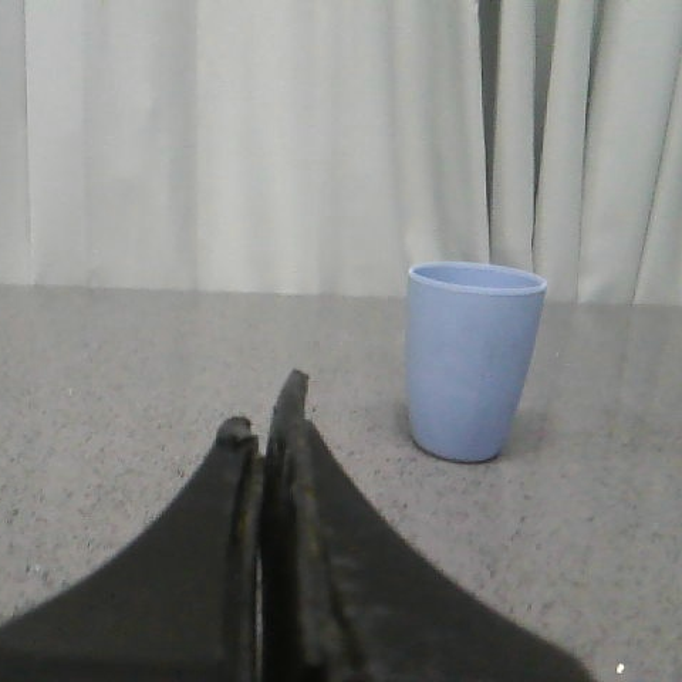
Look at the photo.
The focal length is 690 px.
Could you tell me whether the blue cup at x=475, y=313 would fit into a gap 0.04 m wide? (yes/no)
No
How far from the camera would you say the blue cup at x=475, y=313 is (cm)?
38.0
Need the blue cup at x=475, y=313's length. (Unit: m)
0.124
